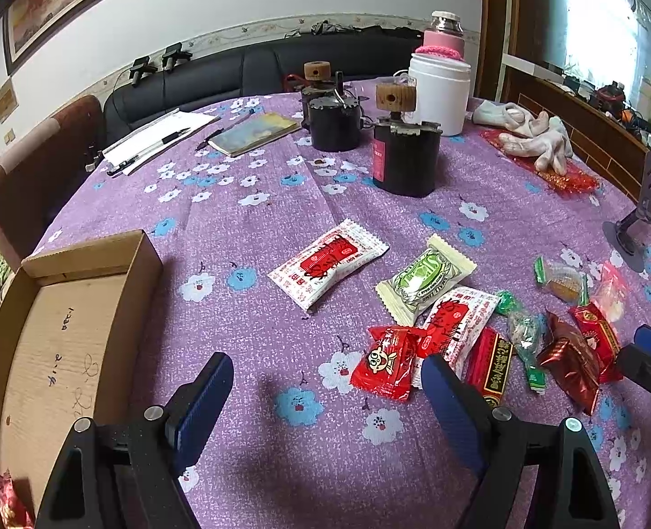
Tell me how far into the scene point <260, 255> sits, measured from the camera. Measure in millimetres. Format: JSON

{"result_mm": 189}

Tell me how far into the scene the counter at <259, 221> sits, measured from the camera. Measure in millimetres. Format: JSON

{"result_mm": 212}

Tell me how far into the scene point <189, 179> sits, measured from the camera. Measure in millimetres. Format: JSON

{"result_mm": 277}

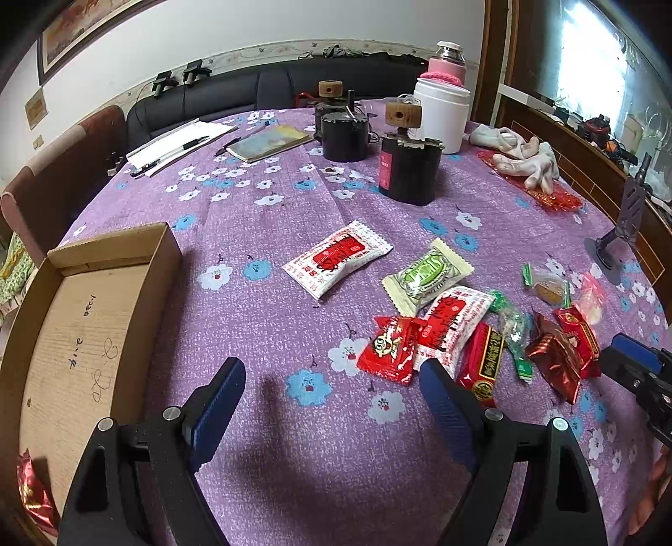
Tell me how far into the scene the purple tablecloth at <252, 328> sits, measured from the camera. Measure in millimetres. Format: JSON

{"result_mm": 150}

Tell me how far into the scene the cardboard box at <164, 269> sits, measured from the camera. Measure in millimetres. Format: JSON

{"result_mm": 153}

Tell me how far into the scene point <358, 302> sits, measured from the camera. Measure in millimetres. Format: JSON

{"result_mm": 161}

